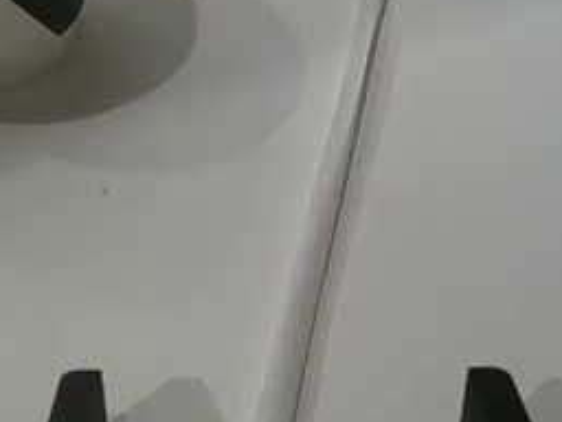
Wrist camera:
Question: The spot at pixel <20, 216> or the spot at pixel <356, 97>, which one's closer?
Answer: The spot at pixel <20, 216>.

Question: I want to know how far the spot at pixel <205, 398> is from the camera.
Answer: 7.5 in.

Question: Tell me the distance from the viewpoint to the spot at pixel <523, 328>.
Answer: 8.4 in.

